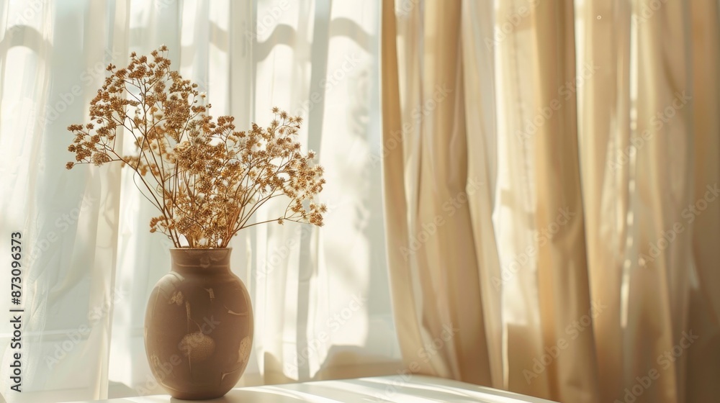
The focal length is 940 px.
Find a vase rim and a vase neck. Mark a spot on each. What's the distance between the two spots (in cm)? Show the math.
Vase rim: at (201, 248), depth ≈ 133.1 cm
Vase neck: at (200, 260), depth ≈ 132.5 cm
Offset in the image plane ≈ 1.6 cm
Depth offset = 133.1 - 132.5 = 0.6 cm
Distance = √(offset in the image plane² + depth offset²) = √(1.6² + 0.6²) = 1.7 cm
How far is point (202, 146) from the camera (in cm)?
131.4
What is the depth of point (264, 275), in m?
1.518
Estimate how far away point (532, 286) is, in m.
1.582
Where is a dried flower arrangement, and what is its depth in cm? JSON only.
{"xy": [196, 155], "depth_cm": 130.6}
